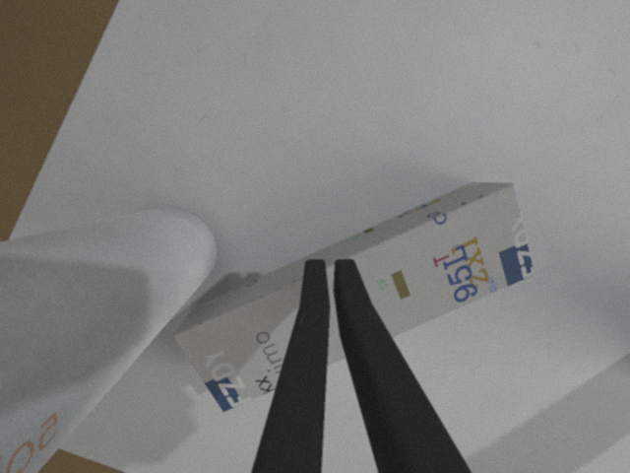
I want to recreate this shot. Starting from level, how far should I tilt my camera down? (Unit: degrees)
77 degrees
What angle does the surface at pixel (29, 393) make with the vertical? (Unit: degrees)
0 degrees
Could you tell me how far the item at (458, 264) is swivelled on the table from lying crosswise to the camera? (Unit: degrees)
24 degrees
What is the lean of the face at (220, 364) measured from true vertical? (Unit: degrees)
90 degrees
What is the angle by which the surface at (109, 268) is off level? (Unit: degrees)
90 degrees
